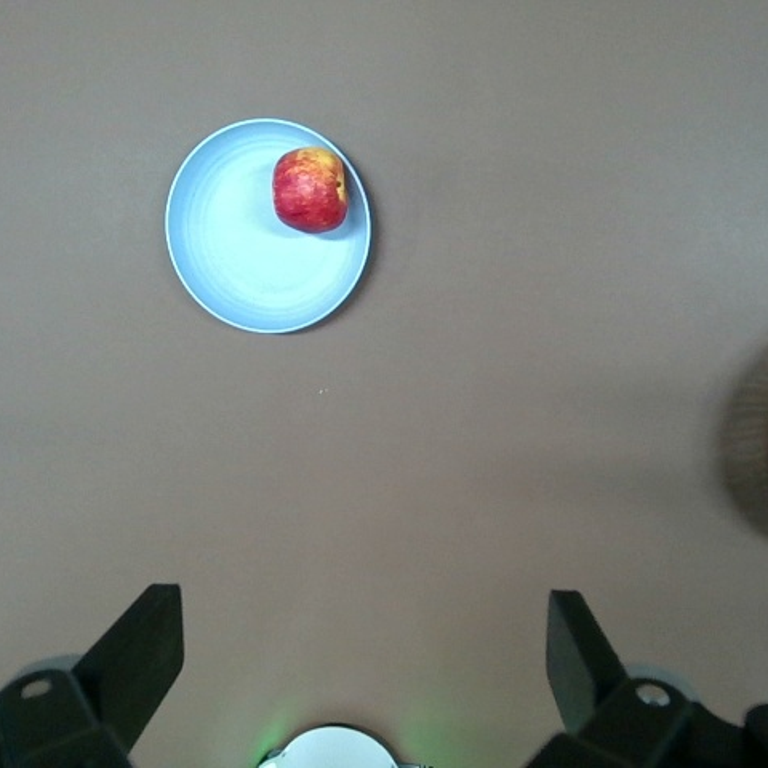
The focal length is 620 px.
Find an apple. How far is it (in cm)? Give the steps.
Pixel: (309, 183)
Edges: (305, 147), (314, 233)
Size in the image = √((314 - 305)² + (233 - 147)²) = 86 px
Actual size ≈ 7.4 cm
Distance = focal length × actual size / size in the image = 620 × 7.4 / 86 = 53.3 cm
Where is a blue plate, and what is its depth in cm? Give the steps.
Pixel: (263, 276)
Edges: (268, 119), (268, 332)
Size in the image = 332 - 119 = 213 px
Actual size ≈ 20.0 cm
Distance = focal length × actual size / size in the image = 620 × 20.0 / 213 = 58.2 cm
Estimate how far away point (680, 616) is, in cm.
66.0
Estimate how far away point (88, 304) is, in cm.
63.9
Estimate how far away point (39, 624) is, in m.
0.710
